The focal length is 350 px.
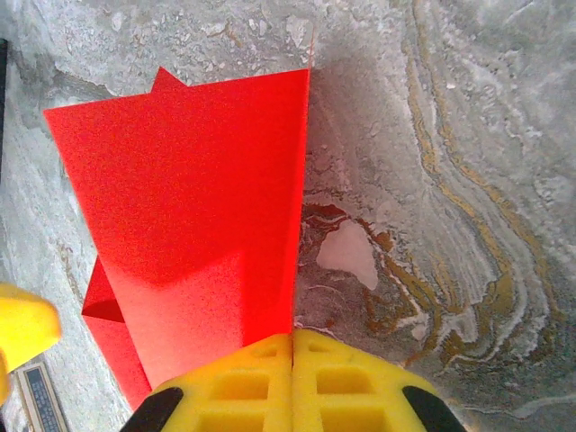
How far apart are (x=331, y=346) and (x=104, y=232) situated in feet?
0.267

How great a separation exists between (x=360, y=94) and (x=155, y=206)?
7.1 cm

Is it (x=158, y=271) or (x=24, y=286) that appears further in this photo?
(x=24, y=286)

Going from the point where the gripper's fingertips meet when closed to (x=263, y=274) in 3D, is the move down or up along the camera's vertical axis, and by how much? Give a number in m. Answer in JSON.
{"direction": "up", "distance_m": 0.017}

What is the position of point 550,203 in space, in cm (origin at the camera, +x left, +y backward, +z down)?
(-5.8, -7.7, -0.3)

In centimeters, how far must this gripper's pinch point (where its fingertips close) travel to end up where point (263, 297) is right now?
2.3

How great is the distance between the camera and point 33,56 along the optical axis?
0.865ft

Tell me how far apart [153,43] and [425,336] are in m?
0.170

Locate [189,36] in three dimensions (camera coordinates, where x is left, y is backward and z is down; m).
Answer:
(0.043, -0.151, -0.078)

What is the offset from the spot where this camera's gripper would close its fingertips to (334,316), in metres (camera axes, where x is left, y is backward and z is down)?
(-0.013, -0.018, -0.004)

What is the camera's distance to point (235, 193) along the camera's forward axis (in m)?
0.106

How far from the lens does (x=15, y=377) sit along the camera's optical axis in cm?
25.7

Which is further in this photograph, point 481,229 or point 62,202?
point 62,202

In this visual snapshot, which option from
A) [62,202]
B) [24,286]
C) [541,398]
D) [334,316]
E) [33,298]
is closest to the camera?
[541,398]

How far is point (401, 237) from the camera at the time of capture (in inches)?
3.83

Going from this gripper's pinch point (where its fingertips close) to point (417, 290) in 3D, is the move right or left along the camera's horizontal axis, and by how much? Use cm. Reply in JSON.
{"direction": "right", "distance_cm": 3.4}

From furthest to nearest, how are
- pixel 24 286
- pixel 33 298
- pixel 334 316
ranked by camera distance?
pixel 24 286
pixel 33 298
pixel 334 316

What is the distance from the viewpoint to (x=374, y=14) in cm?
10.0

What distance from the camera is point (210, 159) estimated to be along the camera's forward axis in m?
0.103

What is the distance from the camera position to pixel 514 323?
82 mm

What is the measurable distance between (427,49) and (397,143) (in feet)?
0.082

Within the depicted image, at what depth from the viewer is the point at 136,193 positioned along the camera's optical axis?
10.7 centimetres

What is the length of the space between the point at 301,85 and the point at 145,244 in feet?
0.227

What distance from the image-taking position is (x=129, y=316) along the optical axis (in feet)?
0.406

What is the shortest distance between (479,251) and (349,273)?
0.037 m

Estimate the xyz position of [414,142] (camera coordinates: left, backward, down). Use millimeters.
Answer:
(-34, -94, -20)

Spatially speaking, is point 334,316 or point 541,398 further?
point 334,316
